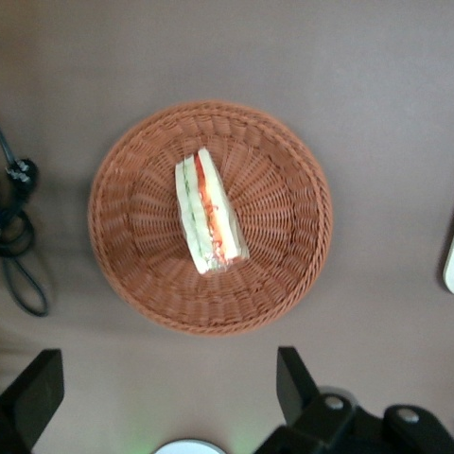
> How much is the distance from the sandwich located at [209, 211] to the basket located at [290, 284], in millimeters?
Best guess: 157 millimeters.
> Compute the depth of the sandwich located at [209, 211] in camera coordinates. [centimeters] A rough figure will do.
I'd estimate 40 centimeters.
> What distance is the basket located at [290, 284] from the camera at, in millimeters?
About 473 millimeters.
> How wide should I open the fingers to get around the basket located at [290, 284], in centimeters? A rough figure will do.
Maybe 29 centimeters.
